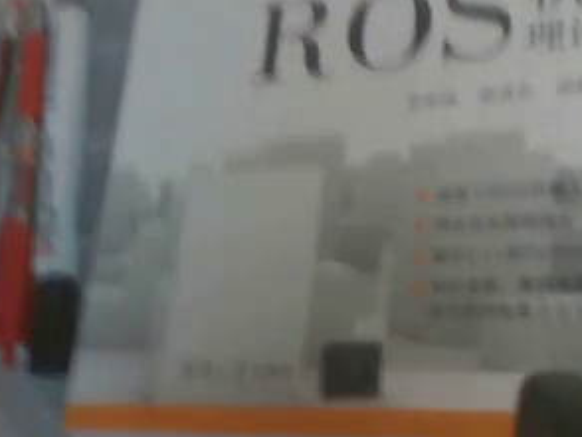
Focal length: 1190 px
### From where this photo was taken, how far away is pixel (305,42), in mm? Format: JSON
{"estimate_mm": 345}

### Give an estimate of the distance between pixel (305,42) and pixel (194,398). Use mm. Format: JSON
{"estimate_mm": 108}

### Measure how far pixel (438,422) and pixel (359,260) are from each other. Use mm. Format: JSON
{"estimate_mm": 47}

